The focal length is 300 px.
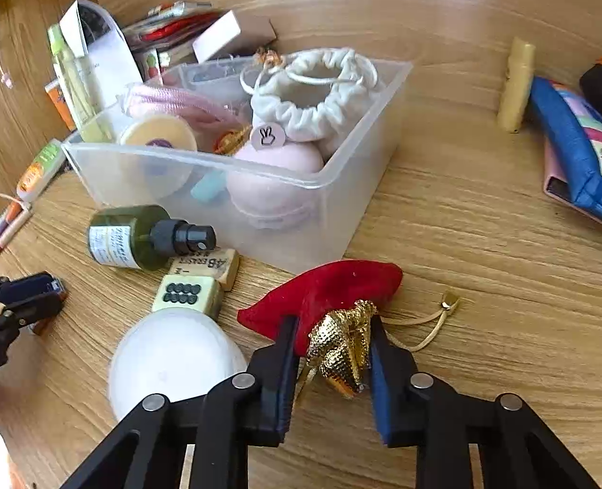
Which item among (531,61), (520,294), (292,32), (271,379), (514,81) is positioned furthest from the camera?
(292,32)

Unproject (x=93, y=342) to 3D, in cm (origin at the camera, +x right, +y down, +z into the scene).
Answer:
(-13.8, 6.2, 15.2)

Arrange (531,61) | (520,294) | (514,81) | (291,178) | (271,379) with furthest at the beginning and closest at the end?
1. (514,81)
2. (531,61)
3. (520,294)
4. (291,178)
5. (271,379)

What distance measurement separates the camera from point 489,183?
0.632 feet

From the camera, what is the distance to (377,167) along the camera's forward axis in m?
0.185

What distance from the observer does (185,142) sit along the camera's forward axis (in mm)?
210

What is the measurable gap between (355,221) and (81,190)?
0.330m

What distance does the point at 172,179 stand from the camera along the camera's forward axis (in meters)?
0.144

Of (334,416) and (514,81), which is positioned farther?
(514,81)

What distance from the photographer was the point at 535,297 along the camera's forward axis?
5.03 inches

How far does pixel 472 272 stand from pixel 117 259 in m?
0.214

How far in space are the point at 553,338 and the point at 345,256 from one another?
0.131m

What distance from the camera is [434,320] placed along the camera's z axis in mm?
134

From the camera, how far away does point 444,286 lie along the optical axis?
14.6 centimetres

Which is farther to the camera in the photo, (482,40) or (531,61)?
(482,40)

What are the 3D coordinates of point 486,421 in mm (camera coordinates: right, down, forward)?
(49, 48, 57)

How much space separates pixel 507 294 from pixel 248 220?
144 millimetres

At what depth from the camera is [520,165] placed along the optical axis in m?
0.203

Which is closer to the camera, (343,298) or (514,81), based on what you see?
(343,298)

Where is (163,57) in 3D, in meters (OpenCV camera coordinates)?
(-0.167, -0.219, 0.272)

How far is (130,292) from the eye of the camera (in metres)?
0.175

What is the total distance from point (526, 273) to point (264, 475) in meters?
0.177

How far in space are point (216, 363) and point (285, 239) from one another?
0.212 ft
